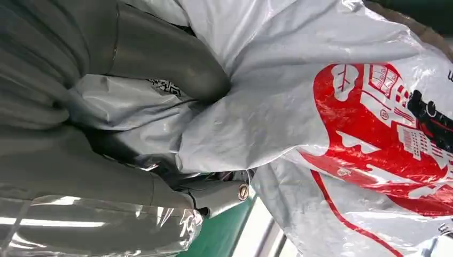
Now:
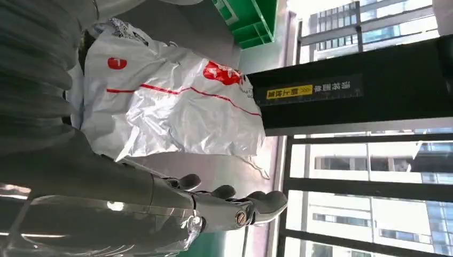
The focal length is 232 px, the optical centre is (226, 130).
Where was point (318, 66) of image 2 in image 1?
out of view
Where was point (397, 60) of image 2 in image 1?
out of view
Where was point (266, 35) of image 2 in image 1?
out of view
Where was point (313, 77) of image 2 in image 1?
out of view
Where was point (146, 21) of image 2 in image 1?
out of view
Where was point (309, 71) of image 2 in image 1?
out of view
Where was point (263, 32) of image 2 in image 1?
out of view
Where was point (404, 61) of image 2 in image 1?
out of view
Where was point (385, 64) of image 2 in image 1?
out of view
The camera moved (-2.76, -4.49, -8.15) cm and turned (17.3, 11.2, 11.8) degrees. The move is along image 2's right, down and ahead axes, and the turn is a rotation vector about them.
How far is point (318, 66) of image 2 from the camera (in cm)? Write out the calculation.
Match in image 1: out of view, so can't triangulate
Depth ~ 46.4 cm
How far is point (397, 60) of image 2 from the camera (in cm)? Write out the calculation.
Match in image 1: out of view, so can't triangulate
Depth ~ 39.1 cm
